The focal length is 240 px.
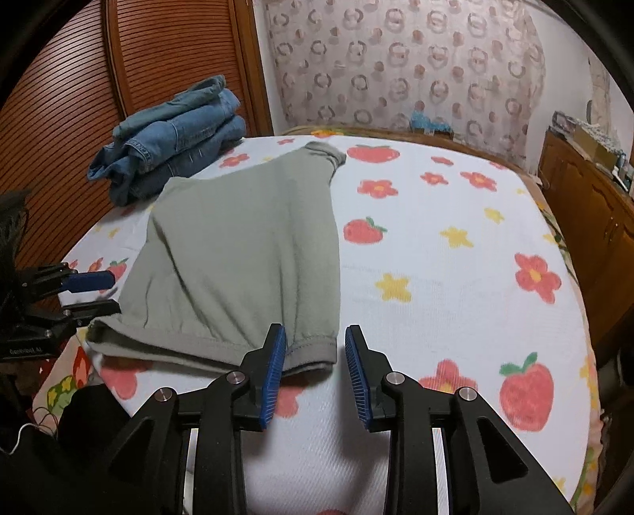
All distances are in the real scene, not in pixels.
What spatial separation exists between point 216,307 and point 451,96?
215.1 cm

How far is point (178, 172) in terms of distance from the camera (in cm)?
34.2

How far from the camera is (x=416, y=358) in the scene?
0.121 metres

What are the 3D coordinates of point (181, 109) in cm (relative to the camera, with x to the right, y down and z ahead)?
(-21.5, -25.9, 29.5)

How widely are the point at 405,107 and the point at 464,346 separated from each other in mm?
2123

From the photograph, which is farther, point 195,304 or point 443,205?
point 443,205

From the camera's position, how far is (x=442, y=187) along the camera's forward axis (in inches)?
9.50

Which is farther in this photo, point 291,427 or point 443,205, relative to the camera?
point 443,205

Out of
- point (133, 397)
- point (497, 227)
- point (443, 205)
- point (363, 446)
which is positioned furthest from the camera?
point (443, 205)

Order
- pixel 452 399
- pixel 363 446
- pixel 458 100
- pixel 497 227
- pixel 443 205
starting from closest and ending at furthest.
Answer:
1. pixel 452 399
2. pixel 363 446
3. pixel 497 227
4. pixel 443 205
5. pixel 458 100

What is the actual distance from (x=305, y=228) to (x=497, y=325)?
0.511ft

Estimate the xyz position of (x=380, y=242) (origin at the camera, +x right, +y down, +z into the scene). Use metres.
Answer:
(0.051, -0.021, 0.187)

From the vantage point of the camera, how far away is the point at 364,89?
1639 mm

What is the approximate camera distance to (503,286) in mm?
143

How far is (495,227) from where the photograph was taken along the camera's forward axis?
18.8 cm

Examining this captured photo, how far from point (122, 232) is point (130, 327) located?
0.214m

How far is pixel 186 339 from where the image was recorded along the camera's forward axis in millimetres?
136

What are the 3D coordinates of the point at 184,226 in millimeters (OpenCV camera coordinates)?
(-128, -43, 217)

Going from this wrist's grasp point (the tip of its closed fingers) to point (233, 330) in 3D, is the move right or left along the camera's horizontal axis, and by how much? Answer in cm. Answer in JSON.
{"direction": "left", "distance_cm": 5.1}

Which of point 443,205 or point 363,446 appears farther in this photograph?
point 443,205

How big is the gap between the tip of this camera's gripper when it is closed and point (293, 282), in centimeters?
4.5

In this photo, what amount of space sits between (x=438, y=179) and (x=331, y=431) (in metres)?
0.278

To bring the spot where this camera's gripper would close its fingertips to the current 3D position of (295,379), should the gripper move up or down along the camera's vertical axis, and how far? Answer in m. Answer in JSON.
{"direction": "down", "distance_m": 0.021}

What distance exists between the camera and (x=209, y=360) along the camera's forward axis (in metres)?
0.131

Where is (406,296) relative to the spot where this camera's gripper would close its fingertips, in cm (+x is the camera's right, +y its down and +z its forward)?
(5.7, -2.0, 2.1)

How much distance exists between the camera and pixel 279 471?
0.288 ft

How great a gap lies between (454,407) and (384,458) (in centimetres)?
5.1
